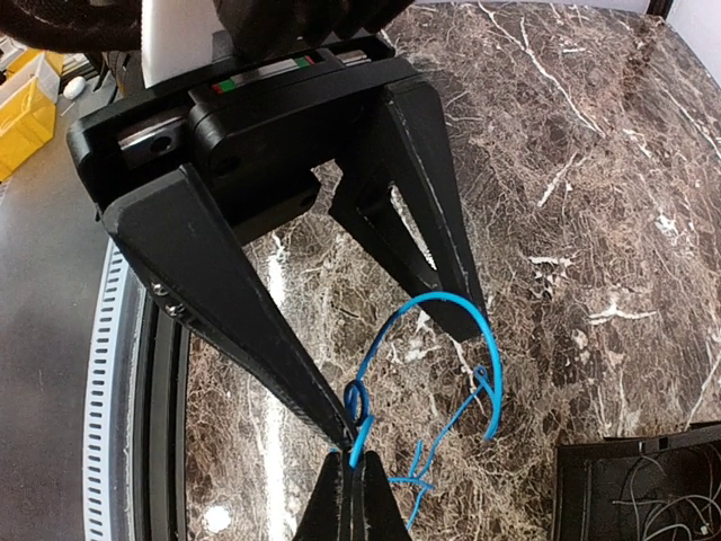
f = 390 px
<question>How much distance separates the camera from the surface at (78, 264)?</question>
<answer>14.9 in from the camera.</answer>
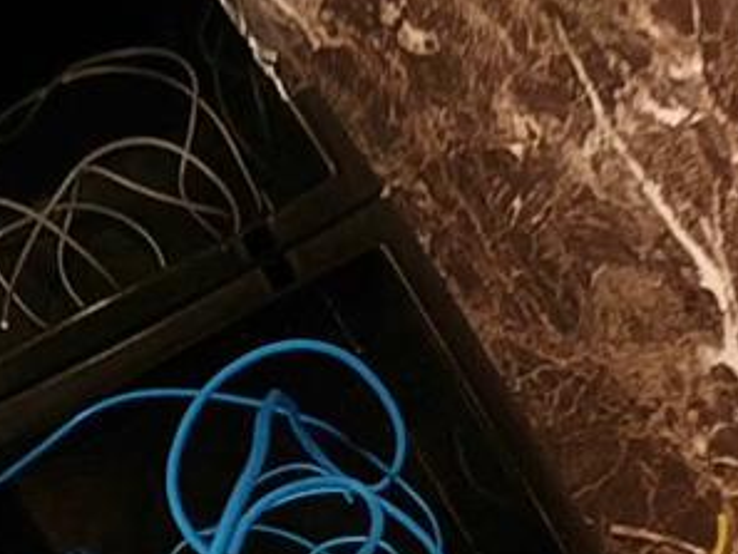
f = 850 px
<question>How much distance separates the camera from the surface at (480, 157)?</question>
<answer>12.2 in from the camera.</answer>
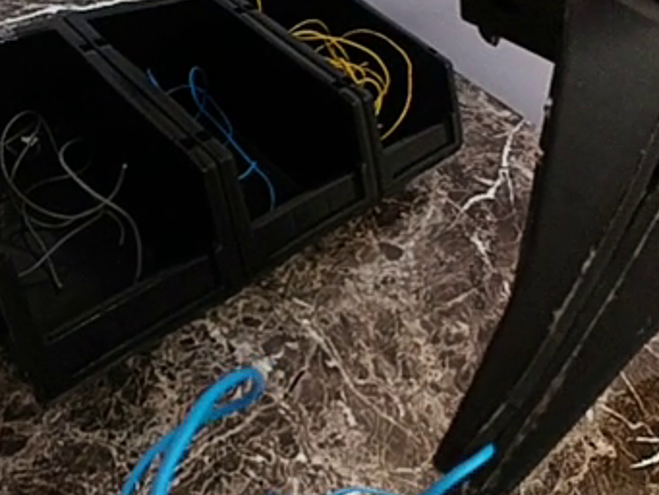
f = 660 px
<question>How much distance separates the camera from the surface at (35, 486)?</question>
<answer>9.8 in from the camera.</answer>
